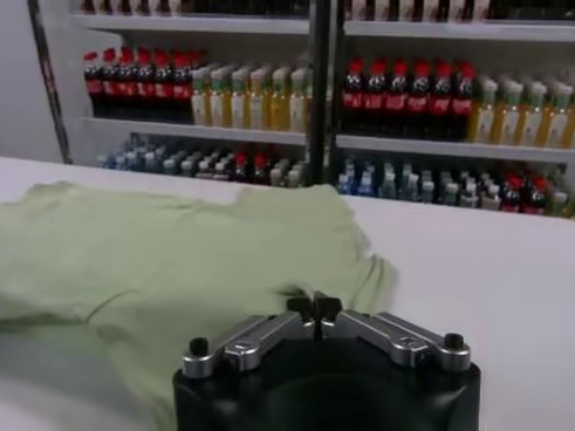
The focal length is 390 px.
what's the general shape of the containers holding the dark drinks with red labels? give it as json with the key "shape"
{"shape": "bottle-shaped"}

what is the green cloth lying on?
a white table

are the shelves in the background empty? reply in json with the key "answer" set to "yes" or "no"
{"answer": "no"}

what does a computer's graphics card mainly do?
it processes and renders the images shown on the screen.

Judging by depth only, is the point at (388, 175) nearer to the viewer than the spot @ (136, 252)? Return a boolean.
False

